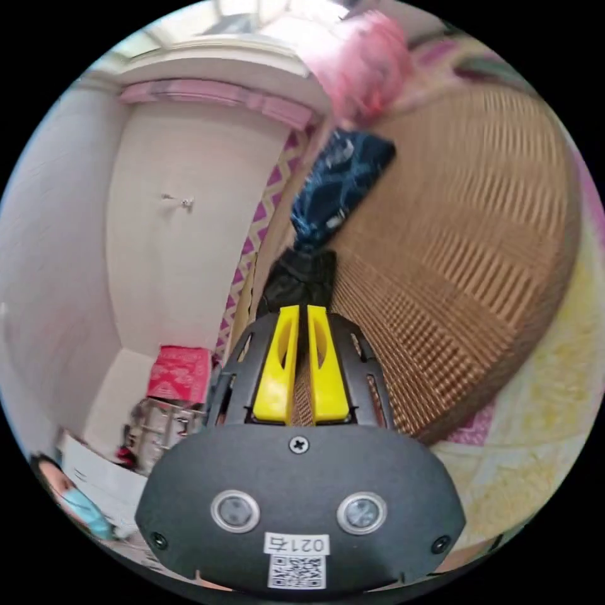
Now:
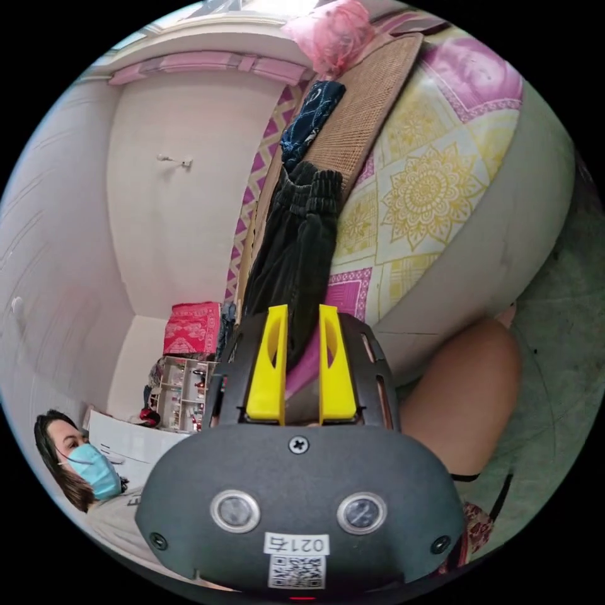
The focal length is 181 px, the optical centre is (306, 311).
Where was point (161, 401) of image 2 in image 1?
[139, 442]
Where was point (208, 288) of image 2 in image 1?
[200, 334]
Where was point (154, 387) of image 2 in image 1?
[133, 428]
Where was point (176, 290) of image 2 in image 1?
[165, 330]
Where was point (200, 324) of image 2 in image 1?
[187, 370]
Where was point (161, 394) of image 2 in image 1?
[140, 436]
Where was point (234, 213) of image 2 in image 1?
[233, 262]
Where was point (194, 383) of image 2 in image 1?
[176, 430]
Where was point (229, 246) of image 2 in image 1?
[225, 294]
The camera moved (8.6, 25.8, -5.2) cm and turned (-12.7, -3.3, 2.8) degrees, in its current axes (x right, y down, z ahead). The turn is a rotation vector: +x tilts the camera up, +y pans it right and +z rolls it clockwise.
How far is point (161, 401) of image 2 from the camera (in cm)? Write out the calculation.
Match in image 1: (139, 442)
Lens distortion: too large to triangulate
Depth by eye ~ 233.9 cm
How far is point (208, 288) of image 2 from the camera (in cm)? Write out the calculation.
Match in image 1: (200, 334)
Lens distortion: too large to triangulate
Depth by eye ~ 303.0 cm
